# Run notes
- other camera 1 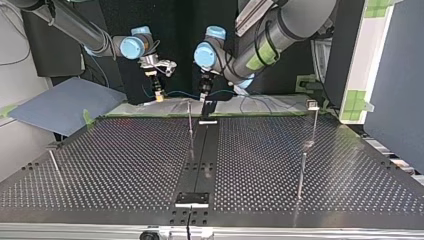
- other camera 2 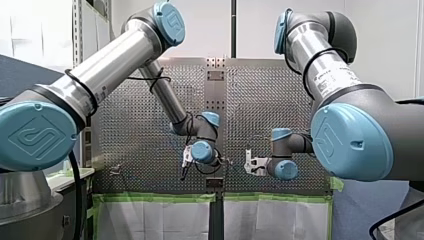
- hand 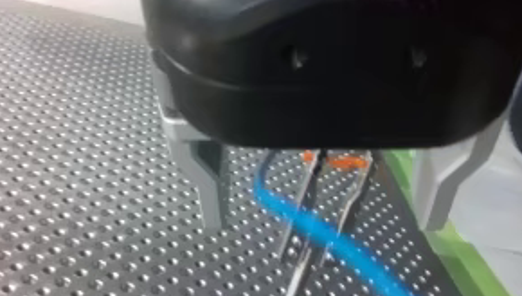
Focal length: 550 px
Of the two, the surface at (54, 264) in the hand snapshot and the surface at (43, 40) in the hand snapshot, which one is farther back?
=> The surface at (43, 40) in the hand snapshot, it's more distant.
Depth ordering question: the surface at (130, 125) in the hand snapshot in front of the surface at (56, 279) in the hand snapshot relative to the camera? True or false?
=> False.
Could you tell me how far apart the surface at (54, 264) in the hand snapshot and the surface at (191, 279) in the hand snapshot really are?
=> 0.092 m or so.
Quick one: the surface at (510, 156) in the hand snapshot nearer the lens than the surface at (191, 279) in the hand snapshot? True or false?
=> False.
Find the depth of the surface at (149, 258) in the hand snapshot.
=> Estimated at 0.394 m.
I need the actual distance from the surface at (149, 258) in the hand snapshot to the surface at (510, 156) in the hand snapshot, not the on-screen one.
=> They're about 0.648 m apart.
